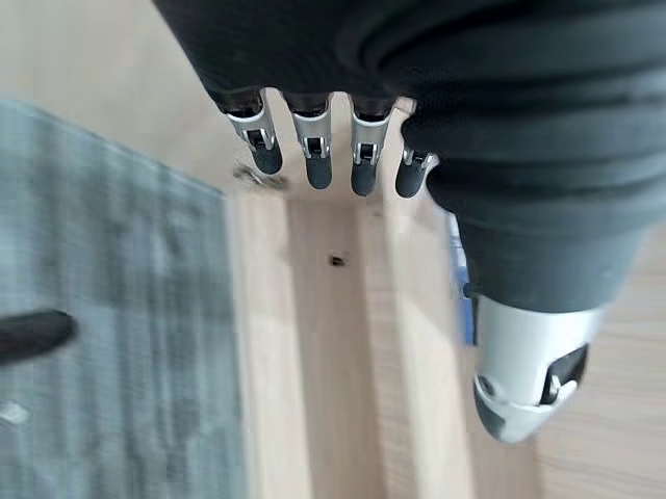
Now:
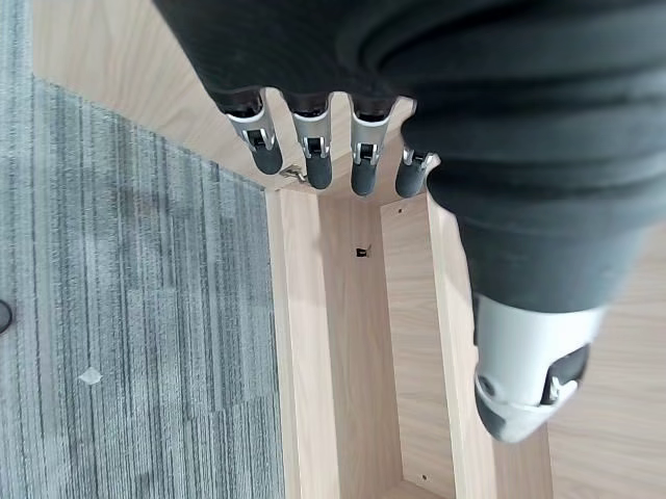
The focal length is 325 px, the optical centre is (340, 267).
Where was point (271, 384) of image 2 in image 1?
[231, 412]
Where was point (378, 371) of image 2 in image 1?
[357, 391]
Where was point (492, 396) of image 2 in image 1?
on the gripper
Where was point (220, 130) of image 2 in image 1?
[157, 126]
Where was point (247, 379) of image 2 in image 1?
[203, 409]
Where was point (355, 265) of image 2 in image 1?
[329, 275]
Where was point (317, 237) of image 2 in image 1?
[285, 246]
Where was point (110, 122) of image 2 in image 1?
[36, 119]
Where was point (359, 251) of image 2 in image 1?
[334, 259]
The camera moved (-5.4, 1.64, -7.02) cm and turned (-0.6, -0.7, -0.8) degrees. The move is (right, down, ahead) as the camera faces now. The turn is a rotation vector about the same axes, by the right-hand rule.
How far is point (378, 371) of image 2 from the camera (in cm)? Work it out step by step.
Same point in image 1: (357, 391)
Lens distortion: small
Corrected for the turn = (357, 391) rotated by (0.6, 0.7, 0.8) degrees = (359, 387)
Disparity in x = 359 - 378 = -19 px
Pixels from centre = 359 - 340 = 19 px
Depth = (focal length * move right - pixels from centre * move ahead) / disparity = (325 * (-5.4) - 19 * (-7.02)) / (-19) = (-1755 - (-133.38)) / (-19) = -1621.62 / (-19) = 85.3 cm
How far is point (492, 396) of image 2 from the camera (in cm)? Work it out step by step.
Same point in image 1: it moves with the camera, so can't triangulate
Depth: about 8.4 cm
